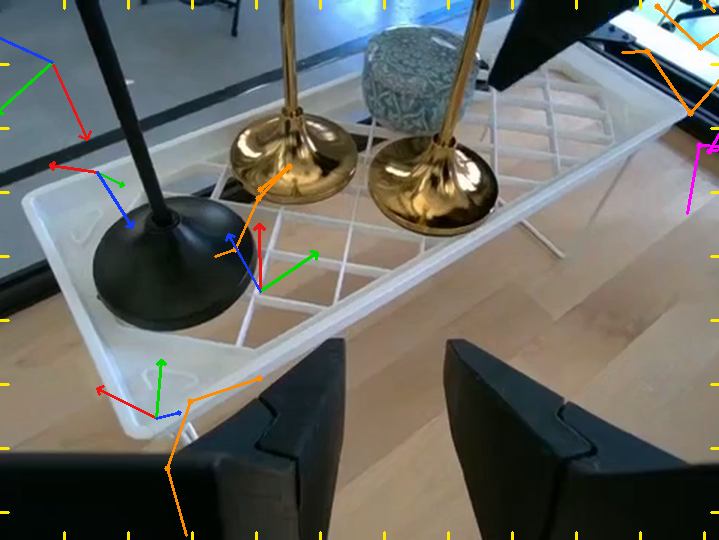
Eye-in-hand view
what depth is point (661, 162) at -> about 513 mm
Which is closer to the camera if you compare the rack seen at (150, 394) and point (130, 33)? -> the rack seen at (150, 394)
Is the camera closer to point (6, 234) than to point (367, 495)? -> no
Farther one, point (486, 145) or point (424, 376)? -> point (424, 376)
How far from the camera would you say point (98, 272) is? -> about 195 mm
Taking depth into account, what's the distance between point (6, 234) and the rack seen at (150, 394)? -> about 1553 mm
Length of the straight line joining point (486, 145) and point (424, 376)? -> about 167 mm
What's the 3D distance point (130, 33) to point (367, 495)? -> about 2312 mm
